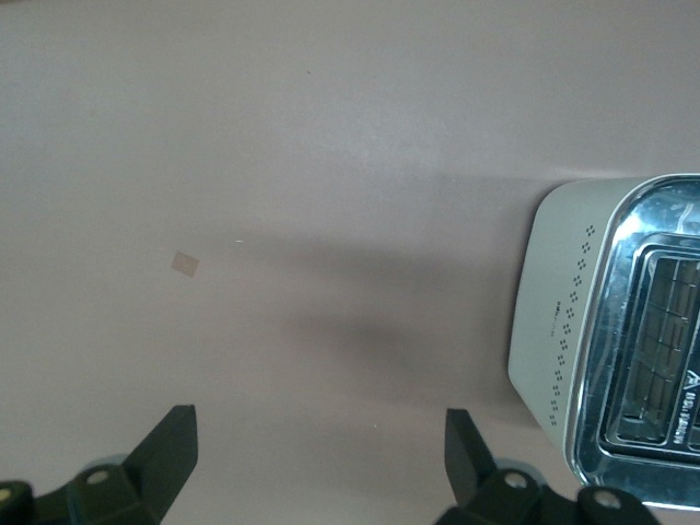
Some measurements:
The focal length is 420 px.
1. right shift needed to reach the toaster located at [591, 327]? Answer yes or no.
Yes.
2. remaining end effector advance to the toaster located at [591, 327], in cm?
Around 14.1 cm.
